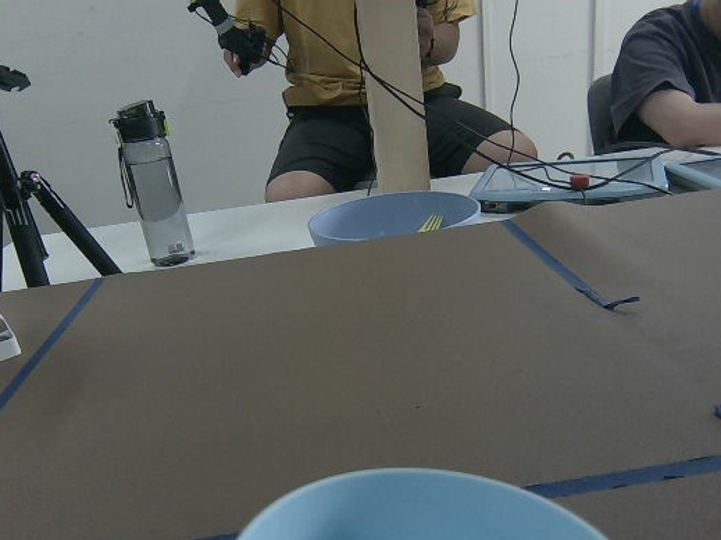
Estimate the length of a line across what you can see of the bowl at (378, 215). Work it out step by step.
Real size ≈ 19.7 cm
Edge pixels: (308, 226), (477, 201)
Size in the image = √((477 - 308)² + (226 - 201)²) = 171 px
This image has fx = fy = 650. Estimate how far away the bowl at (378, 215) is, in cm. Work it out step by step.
Depth = focal length × real size / size in the image = 650 × 19.7 / 171 = 74.9 cm
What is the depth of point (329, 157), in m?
1.38
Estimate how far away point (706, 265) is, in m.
0.48
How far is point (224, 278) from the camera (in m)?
0.59
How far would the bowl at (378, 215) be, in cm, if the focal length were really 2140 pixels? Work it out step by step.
Depth = focal length × real size / size in the image = 2140 × 19.7 / 171 = 246.5 cm
